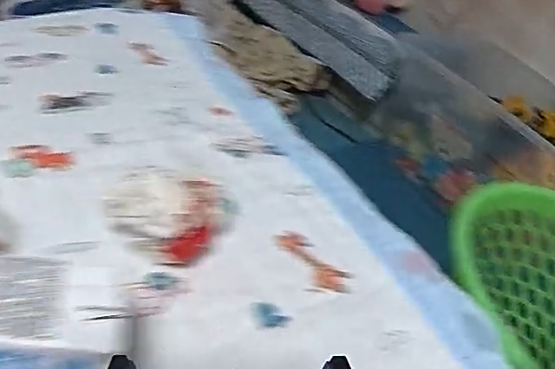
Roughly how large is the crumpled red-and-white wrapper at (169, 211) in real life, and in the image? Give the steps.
Actual span ≈ 5.9 cm
Endpoints: (135, 173), (206, 254)
Span in pixels = √((206 - 135)² + (254 - 173)²) = 108 px
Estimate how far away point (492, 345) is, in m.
0.28
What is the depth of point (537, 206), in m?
0.43
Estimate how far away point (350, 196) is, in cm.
37.3
